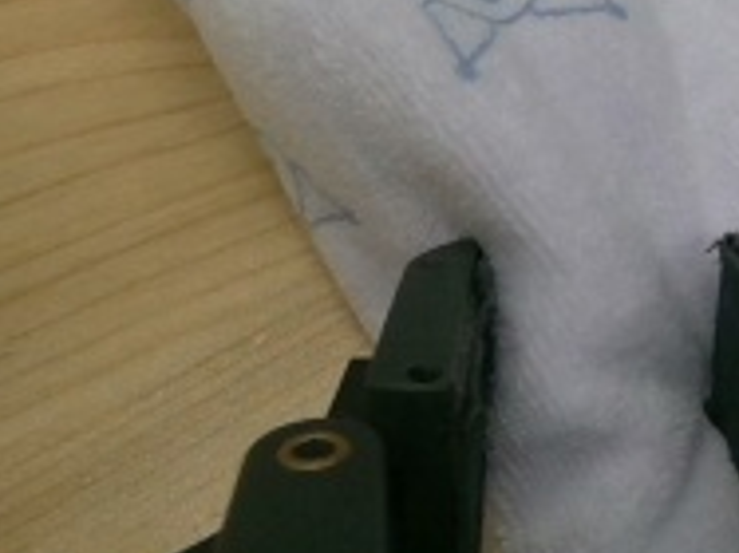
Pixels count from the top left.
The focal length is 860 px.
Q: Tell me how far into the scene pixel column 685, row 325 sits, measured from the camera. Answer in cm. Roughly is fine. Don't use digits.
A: Nine centimetres.
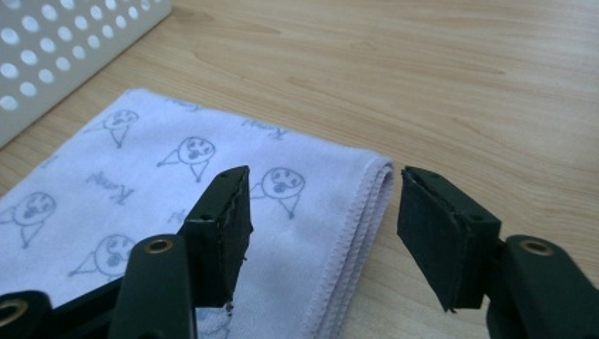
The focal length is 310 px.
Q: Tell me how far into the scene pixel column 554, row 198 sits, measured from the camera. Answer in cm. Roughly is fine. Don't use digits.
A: Sixteen centimetres.
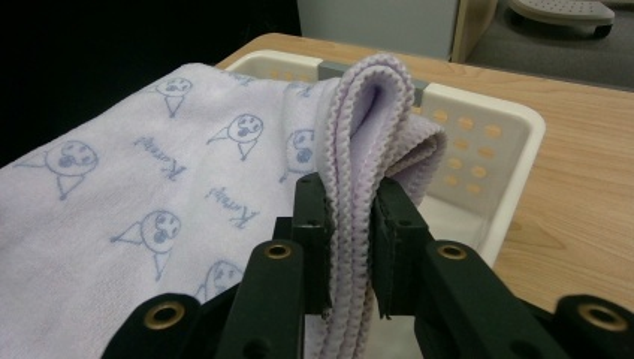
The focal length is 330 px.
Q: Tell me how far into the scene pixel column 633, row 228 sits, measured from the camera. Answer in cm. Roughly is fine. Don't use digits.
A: Twenty centimetres.
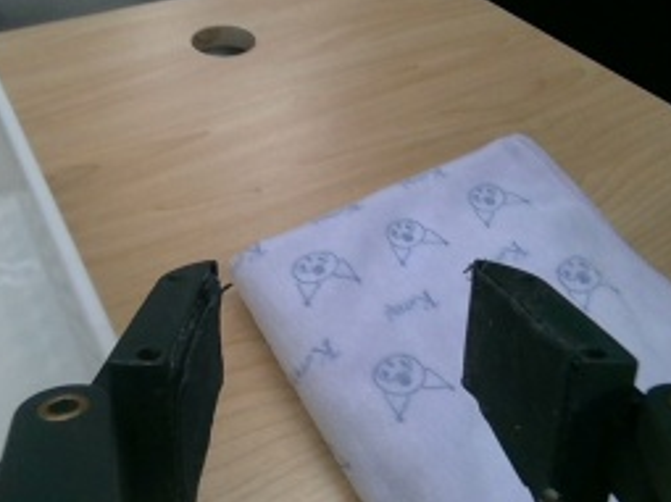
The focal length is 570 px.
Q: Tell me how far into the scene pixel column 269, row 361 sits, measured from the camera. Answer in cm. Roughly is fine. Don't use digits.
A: Twenty-five centimetres.
